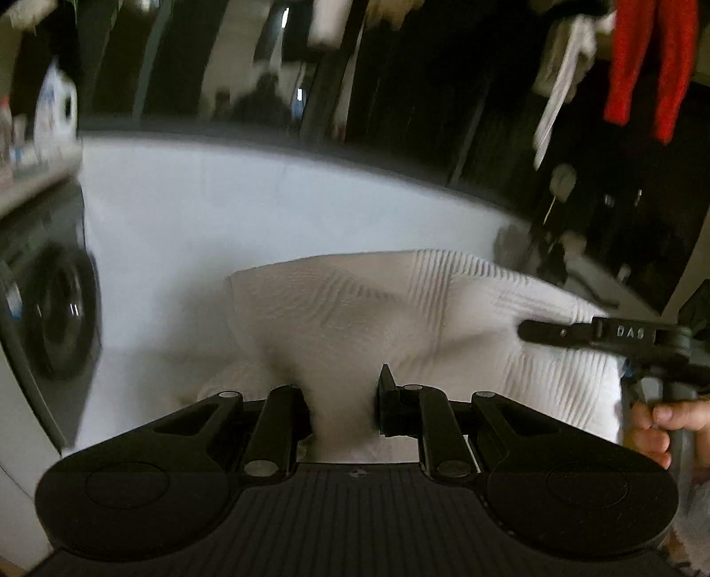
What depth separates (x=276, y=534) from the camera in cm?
4.3

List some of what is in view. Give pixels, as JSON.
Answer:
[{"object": "washing machine", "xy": [49, 311]}, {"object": "white ribbed garment", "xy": [400, 320]}, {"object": "red garment", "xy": [629, 63]}]

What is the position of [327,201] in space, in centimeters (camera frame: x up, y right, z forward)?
(38.5, -12.4, 134.4)

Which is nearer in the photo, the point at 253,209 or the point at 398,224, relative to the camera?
the point at 253,209

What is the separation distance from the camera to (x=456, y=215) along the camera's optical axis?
1.558 meters

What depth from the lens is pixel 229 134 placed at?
113.7 centimetres

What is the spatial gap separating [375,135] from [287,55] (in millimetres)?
518

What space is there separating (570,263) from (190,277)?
1.892 metres

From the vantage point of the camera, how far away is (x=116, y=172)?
97.8 cm

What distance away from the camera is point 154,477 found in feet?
0.163

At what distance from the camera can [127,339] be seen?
1291 mm

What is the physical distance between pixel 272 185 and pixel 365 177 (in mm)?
388

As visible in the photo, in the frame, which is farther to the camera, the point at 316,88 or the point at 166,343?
the point at 166,343

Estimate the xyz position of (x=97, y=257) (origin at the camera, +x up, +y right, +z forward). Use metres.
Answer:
(0.157, -1.099, 1.087)

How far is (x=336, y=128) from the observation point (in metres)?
1.277

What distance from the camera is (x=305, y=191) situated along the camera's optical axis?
1.296m

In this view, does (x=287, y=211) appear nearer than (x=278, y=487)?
No

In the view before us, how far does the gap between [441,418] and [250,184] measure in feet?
4.236
